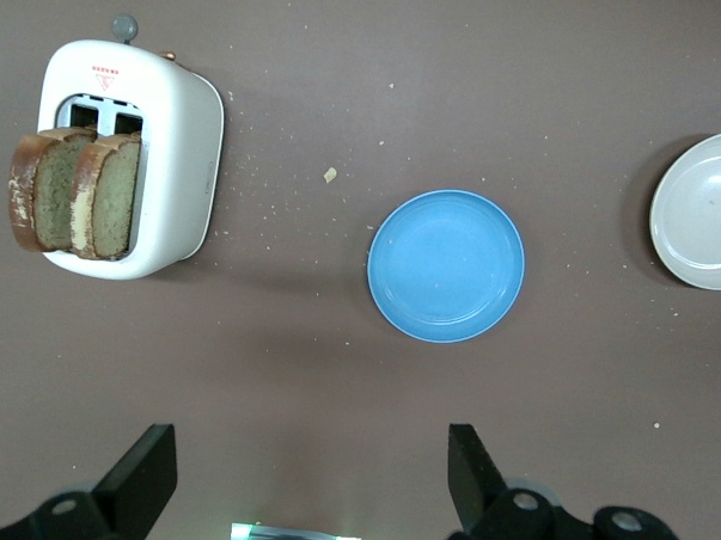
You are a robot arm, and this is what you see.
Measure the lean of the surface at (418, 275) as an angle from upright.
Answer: 88 deg
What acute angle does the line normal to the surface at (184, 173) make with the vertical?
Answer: 88 deg
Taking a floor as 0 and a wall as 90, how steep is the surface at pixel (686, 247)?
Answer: 3 deg
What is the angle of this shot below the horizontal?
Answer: 77 deg
